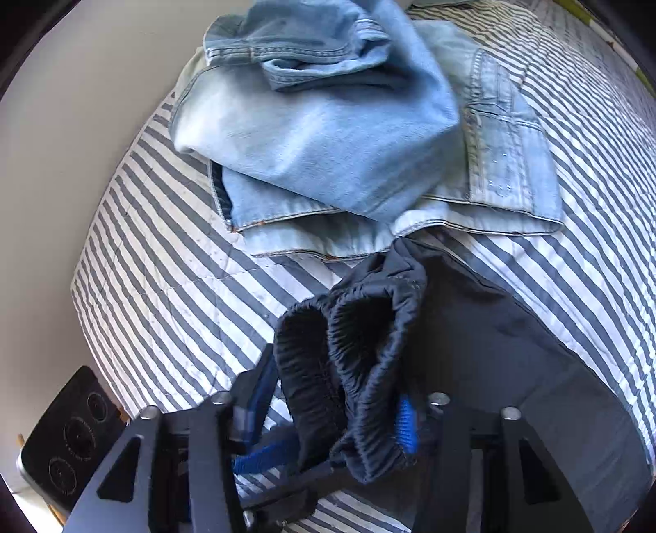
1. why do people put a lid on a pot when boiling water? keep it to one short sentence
a lid traps heat so the water boils faster.
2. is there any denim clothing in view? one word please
yes
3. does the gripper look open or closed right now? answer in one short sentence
the gripper looks open, with its two jaws spread apart.
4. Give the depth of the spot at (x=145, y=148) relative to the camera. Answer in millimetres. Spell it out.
Two hundred sixty-two millimetres
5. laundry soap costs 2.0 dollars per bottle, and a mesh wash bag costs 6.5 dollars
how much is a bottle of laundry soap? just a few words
2.0 dollars per bottle
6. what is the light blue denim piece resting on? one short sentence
it's resting on a striped quilted surface.
